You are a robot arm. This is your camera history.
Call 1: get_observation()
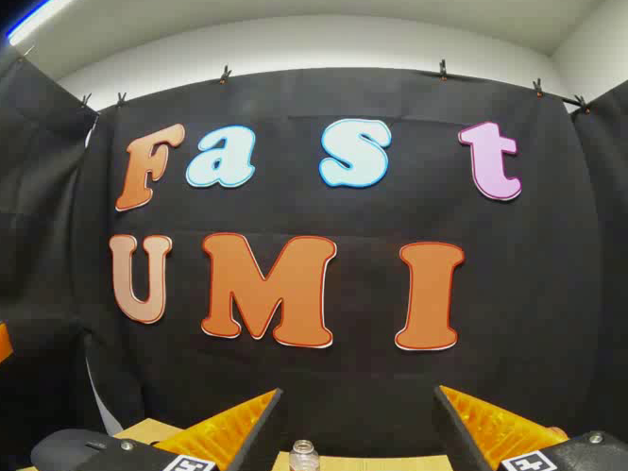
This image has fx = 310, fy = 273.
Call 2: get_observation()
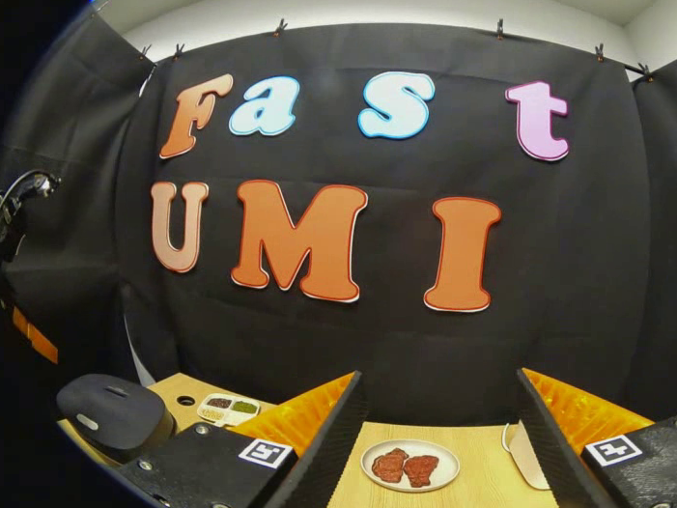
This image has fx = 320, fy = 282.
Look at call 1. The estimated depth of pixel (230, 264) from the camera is 77.4 centimetres.
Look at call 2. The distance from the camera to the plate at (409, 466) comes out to 49.2 centimetres.
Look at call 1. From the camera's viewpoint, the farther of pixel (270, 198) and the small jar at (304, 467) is pixel (270, 198).
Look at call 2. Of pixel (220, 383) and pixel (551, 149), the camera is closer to pixel (551, 149).
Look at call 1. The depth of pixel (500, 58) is 107.9 centimetres.
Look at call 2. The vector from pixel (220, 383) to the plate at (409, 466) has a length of 64.4 centimetres.
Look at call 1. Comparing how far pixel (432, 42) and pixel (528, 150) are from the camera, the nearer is pixel (528, 150).
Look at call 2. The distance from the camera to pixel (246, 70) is 81.3 centimetres.
